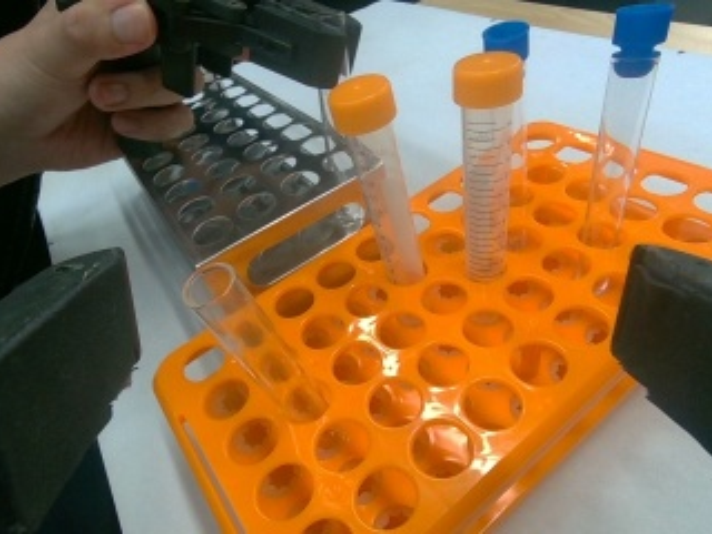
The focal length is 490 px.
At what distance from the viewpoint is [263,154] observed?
258 millimetres

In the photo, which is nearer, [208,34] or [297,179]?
[208,34]

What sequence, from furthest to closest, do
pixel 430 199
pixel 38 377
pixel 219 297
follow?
pixel 430 199 → pixel 219 297 → pixel 38 377

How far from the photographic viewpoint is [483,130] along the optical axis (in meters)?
0.155

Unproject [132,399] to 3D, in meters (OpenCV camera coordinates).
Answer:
(-0.115, 0.068, 0.245)

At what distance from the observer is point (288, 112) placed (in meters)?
0.288

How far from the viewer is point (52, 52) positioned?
0.693 ft

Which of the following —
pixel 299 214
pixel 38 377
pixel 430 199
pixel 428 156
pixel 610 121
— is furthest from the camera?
pixel 428 156

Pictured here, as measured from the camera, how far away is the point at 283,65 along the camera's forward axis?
0.204 metres

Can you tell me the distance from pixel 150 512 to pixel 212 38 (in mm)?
198

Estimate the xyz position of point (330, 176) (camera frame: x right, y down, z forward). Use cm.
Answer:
(-1.2, -4.2, 22.8)

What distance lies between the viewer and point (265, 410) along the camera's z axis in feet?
0.559

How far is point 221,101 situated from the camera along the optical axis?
1.046 feet

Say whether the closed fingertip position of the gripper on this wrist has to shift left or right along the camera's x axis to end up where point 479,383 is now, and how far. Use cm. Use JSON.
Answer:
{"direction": "right", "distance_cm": 3.6}

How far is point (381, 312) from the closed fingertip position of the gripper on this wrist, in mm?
82

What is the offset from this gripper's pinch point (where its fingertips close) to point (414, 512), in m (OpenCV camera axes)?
(0.012, 0.063, 0.024)

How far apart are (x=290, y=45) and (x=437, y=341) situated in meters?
0.132

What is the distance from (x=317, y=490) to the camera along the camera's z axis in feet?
0.484

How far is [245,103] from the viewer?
1.021ft

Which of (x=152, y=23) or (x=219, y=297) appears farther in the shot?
(x=152, y=23)

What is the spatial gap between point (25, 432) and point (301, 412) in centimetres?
11.3

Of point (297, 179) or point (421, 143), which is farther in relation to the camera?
point (421, 143)

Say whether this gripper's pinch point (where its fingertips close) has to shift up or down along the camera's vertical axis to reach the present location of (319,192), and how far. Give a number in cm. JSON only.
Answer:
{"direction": "up", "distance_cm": 4.0}

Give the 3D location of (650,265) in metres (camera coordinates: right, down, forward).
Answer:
(0.048, 0.000, 0.080)

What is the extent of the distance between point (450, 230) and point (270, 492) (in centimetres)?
13.2

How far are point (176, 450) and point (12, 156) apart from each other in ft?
0.636

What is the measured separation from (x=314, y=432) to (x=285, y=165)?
0.136m
